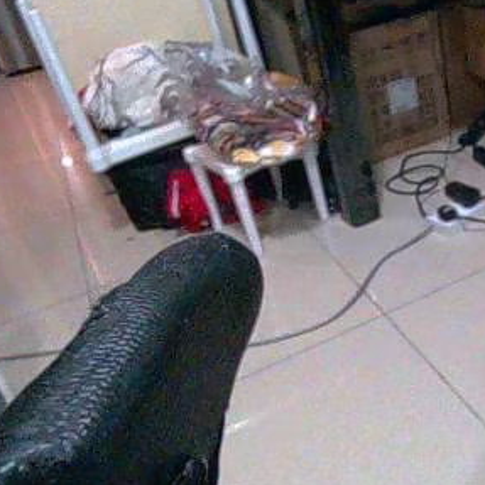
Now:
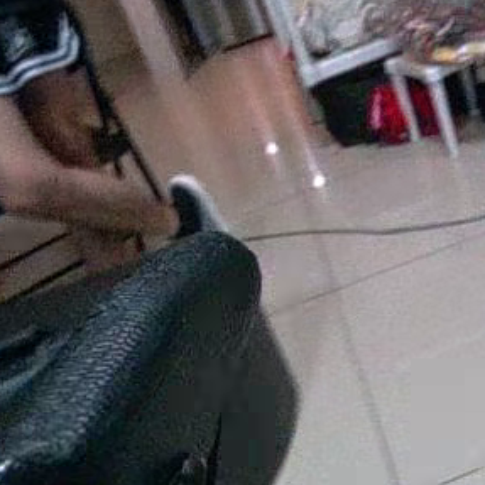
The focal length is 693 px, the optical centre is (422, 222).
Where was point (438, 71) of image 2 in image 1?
[239, 172]
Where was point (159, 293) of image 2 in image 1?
on the gripper
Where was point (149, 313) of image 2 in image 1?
on the gripper
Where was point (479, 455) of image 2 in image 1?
out of view
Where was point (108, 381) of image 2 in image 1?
on the gripper
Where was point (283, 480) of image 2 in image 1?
out of view
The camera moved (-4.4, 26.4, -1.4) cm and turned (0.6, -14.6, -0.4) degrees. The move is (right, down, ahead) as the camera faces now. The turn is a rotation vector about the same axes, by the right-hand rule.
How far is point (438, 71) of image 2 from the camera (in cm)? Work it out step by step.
Same point in image 1: (239, 172)
Lens distortion: small
Without the rotation = (239, 172) rotated by (-0.6, 14.6, 0.4) degrees = (420, 180)
Shift in y = 180 - 71 = 109 px
Pixels from centre = 180 - 222 = -42 px
Depth = (focal length * move down - pixels from centre * move ahead) / shift = (693 * 26.4 - (-42) * (-1.4)) / 109 = (18295.2 - 58.8) / 109 = 18236.4 / 109 = 167.3 cm
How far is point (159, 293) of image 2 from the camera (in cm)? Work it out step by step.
Same point in image 1: it moves with the camera, so can't triangulate
Depth by eye: about 7.3 cm
